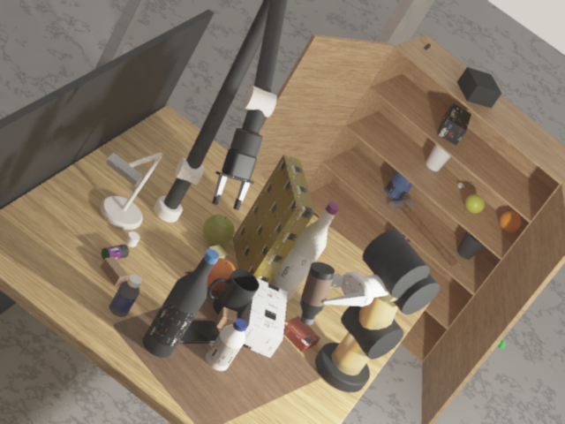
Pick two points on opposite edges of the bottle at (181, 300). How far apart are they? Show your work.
Physical size ≈ 7.4 cm
Opposite edges: (169, 293), (197, 310)
Apparent size = sqrt((197 - 169)^2 + (310 - 293)^2) = 33 px
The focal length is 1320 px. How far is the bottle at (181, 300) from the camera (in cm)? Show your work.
Distance from the camera = focal length * physical size / apparent size = 1320 * 7.4 / 33 = 296.0 cm
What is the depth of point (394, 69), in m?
4.41
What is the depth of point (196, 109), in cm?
506.1
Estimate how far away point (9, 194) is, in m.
3.14
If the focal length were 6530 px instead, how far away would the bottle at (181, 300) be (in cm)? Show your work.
Distance from the camera = focal length * physical size / apparent size = 6530 * 7.4 / 33 = 1464.3 cm
